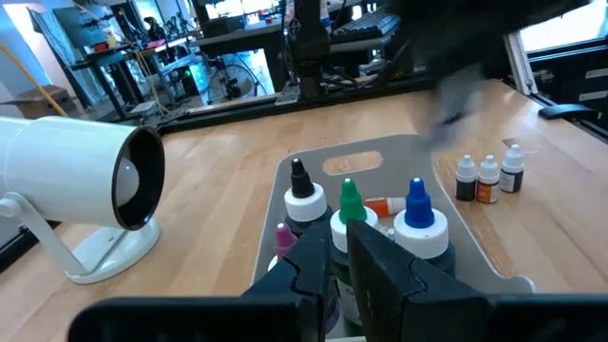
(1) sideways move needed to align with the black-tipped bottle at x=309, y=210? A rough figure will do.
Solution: Left 9 millimeters.
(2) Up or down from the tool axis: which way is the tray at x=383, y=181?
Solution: Down.
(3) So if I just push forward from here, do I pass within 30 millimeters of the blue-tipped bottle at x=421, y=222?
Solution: Nope.
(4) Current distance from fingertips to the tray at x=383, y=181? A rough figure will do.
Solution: About 206 millimeters.
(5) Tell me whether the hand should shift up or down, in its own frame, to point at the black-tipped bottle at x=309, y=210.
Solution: Down.
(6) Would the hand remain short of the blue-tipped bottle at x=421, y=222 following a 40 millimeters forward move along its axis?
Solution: Yep.
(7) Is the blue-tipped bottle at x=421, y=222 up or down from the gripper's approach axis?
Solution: Down.
